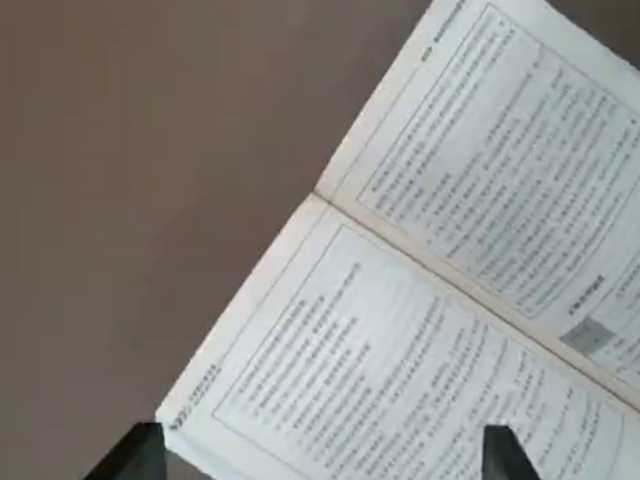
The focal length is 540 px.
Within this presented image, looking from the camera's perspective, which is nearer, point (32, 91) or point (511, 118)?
point (511, 118)

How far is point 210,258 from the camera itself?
0.307 meters

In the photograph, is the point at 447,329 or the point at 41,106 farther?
the point at 41,106

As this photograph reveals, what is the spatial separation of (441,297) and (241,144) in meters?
0.140

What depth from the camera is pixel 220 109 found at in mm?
309

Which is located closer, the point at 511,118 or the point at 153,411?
the point at 511,118

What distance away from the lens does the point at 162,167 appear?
307 millimetres

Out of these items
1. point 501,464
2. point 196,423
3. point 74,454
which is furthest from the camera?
point 74,454

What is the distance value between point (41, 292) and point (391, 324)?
19.2 cm

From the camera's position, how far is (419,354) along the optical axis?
0.276m

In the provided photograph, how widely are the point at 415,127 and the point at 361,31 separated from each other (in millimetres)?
73

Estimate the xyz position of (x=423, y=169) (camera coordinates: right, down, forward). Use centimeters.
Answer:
(5.5, -3.7, 28.2)

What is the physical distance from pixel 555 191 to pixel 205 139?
7.61 inches

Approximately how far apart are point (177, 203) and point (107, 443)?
0.454 ft

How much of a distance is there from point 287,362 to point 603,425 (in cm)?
17.9

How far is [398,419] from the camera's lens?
274 millimetres

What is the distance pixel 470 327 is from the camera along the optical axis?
0.287 metres

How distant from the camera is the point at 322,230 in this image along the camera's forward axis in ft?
0.922

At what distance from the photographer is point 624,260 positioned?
0.278 metres

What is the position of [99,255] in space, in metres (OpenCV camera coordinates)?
(-0.121, 0.009, 0.305)

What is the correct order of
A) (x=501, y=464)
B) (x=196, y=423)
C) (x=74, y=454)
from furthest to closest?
(x=74, y=454) > (x=196, y=423) > (x=501, y=464)

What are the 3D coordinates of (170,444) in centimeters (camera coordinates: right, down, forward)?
(-8.3, 11.4, 30.2)

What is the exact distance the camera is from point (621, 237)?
0.278m
